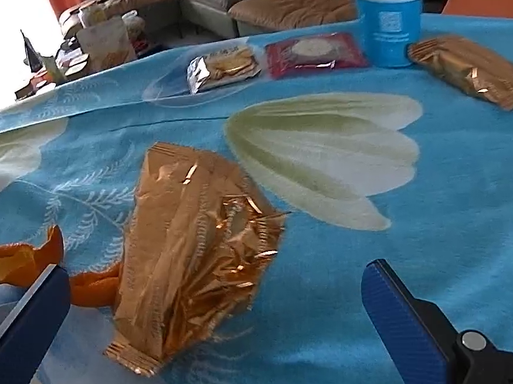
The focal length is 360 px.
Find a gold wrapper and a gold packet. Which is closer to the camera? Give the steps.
Gold wrapper: pixel (203, 233), depth ≈ 14.7 cm
Gold packet: pixel (233, 64), depth ≈ 30.7 cm
Comparison: 14.7 < 30.7
Answer: gold wrapper
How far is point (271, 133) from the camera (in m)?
0.238
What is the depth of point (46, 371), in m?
0.143
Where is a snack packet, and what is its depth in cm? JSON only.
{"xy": [320, 51], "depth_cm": 30.2}
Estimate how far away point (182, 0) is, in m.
2.201
